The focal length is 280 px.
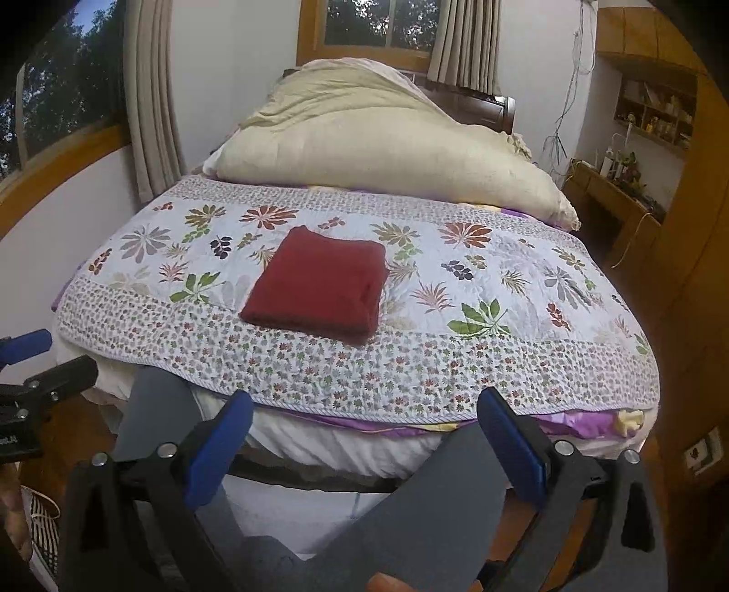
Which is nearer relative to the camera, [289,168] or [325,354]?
[325,354]

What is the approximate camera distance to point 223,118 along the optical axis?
165.5 cm

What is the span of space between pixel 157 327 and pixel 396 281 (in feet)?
1.642

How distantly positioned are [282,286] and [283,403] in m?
0.208

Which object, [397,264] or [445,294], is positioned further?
[397,264]

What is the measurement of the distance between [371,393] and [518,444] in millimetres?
350

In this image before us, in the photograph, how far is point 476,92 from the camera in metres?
1.500

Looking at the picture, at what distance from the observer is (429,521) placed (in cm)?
23.9

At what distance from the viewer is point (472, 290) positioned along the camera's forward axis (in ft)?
1.871

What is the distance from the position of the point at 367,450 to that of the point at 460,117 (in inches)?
87.86

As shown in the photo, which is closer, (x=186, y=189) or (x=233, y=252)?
(x=233, y=252)

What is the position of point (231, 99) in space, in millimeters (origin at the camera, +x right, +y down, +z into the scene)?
(-1112, -1746, 1633)

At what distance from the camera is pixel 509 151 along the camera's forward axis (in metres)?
1.063

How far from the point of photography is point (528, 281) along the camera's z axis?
1.994ft

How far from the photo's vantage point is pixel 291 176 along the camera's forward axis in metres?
0.909

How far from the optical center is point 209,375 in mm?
411

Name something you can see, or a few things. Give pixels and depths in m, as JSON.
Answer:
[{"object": "dark red garment", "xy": [317, 287], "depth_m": 0.493}, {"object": "floral quilt", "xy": [501, 273], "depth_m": 0.621}]

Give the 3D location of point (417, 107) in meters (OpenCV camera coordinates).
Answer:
(0.239, -0.922, 1.011)
